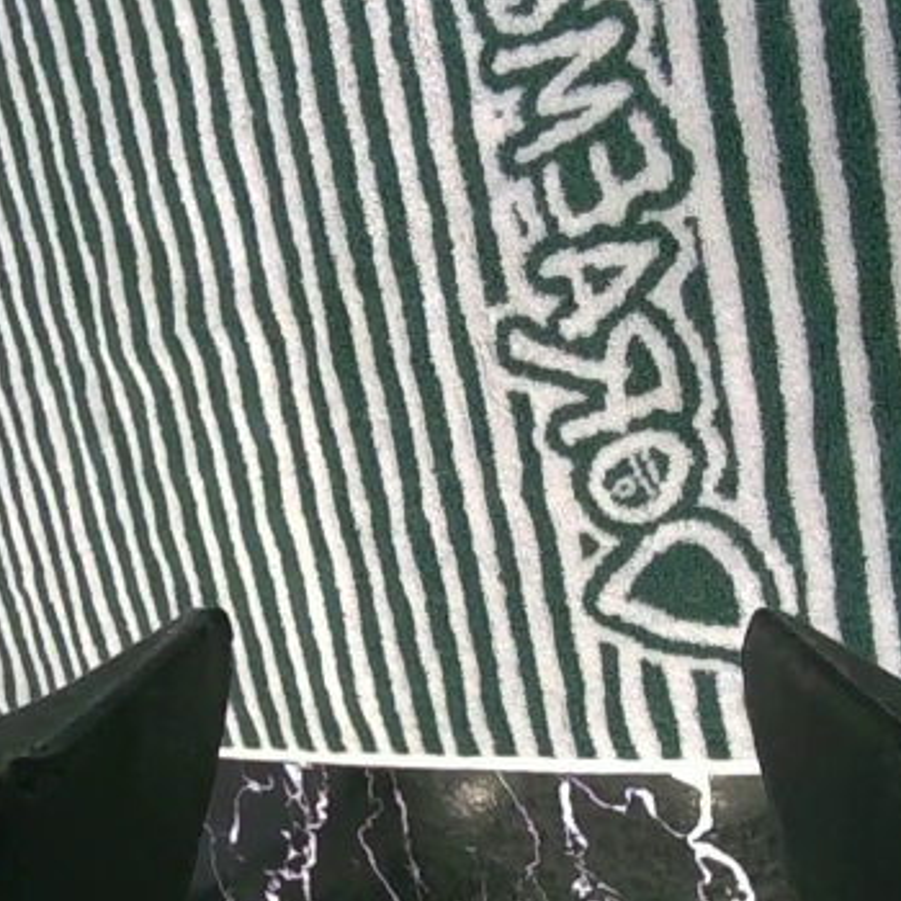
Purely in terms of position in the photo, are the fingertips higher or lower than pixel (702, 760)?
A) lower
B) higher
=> B
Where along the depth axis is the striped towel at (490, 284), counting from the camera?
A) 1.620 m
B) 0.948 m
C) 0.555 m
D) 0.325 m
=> D
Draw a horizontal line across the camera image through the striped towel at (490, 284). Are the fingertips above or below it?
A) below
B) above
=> A
